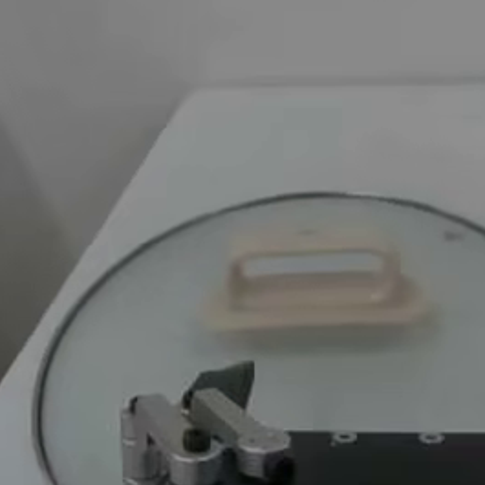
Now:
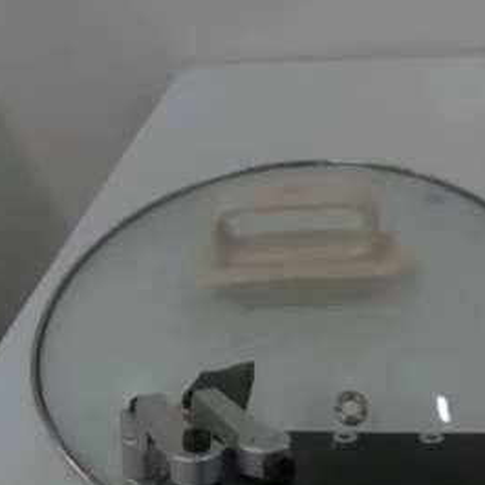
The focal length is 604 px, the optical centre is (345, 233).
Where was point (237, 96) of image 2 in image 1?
[248, 121]
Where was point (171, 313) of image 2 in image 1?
[180, 356]
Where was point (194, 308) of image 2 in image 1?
[205, 350]
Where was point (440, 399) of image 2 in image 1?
hidden
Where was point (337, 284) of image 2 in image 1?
[354, 327]
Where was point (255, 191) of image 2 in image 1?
[272, 232]
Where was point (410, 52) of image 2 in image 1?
[425, 79]
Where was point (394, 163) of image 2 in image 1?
[410, 197]
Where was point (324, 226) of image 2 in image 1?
[342, 268]
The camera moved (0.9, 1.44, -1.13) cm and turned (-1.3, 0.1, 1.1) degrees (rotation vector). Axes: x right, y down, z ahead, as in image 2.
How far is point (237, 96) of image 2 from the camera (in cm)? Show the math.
Same point in image 1: (248, 121)
Lens distortion: small
Without the rotation = (248, 121) rotated by (1.3, -0.1, -1.1) degrees = (244, 109)
Disparity in y = 109 - 96 = 13 px
Pixels from centre = 109 - 233 = -124 px
Depth = (focal length × move down - pixels from centre × move ahead) / disparity = (604 × 1.44 - (-124) × (-1.13)) / 13 = (869.76 - 140.12) / 13 = 729.64 / 13 = 56.1 cm
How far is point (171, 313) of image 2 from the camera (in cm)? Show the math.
Same point in image 1: (180, 356)
Lens distortion: small
Without the rotation = (180, 356) rotated by (1.3, -0.1, -1.1) degrees = (182, 345)
Disparity in y = 345 - 313 = 32 px
Pixels from centre = 345 - 233 = 112 px
Depth = (focal length × move down - pixels from centre × move ahead) / disparity = (604 × 1.44 - 112 × (-1.13)) / 32 = (869.76 - (-126.56)) / 32 = 996.32 / 32 = 31.1 cm
